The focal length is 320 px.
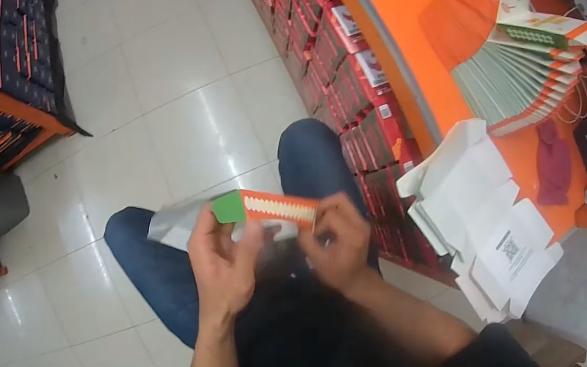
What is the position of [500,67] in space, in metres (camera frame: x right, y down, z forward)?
(0.293, -0.164, 0.364)

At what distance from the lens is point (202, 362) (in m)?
0.310

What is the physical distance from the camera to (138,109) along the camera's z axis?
47.70 inches

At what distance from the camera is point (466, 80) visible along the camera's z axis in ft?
1.444

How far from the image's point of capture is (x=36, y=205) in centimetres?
113.4

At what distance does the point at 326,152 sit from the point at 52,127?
3.731ft

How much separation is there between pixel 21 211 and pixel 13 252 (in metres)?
0.214

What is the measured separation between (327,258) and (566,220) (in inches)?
26.25

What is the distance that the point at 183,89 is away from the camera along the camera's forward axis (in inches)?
48.80

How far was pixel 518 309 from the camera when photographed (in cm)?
40.7

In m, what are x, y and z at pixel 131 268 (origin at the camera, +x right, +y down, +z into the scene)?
(-0.302, 0.157, 0.535)

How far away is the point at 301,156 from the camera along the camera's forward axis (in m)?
0.595

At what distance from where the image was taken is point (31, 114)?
903 millimetres

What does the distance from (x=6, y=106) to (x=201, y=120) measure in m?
0.797

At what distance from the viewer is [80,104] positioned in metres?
1.184

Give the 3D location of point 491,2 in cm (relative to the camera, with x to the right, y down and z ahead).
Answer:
(26.1, -23.5, 31.1)
